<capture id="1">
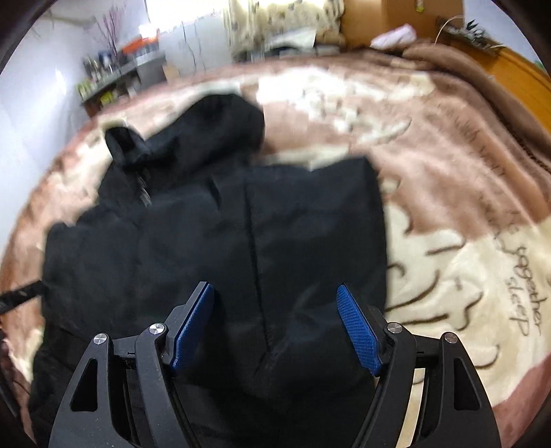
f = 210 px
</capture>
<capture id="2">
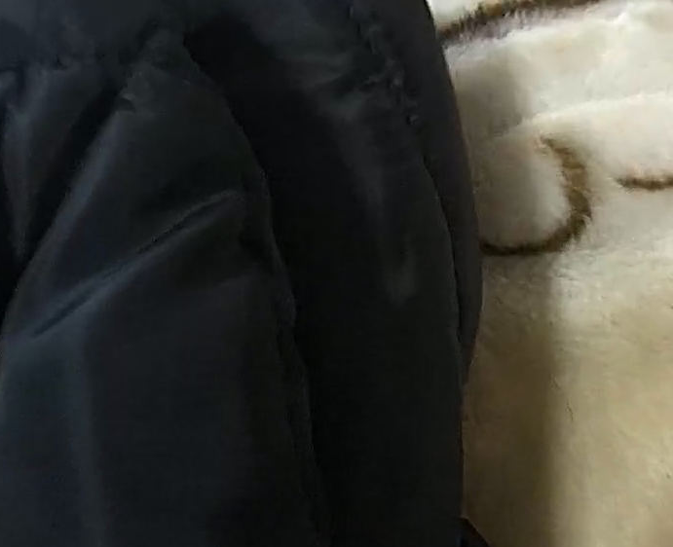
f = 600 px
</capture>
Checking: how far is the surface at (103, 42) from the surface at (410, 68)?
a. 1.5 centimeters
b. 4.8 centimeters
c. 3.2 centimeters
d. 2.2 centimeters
b. 4.8 centimeters
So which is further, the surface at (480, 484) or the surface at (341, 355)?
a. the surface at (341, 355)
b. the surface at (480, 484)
b. the surface at (480, 484)
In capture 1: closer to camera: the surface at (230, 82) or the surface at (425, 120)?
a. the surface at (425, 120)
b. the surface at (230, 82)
a. the surface at (425, 120)
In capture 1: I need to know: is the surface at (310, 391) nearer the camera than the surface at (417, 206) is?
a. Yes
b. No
a. Yes
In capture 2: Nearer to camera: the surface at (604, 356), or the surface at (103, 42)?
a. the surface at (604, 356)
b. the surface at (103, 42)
b. the surface at (103, 42)
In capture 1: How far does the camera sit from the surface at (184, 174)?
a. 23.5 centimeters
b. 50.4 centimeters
a. 23.5 centimeters
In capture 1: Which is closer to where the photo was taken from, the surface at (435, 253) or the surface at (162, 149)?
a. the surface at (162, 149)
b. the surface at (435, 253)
b. the surface at (435, 253)
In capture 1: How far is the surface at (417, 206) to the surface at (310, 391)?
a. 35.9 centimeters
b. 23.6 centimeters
b. 23.6 centimeters
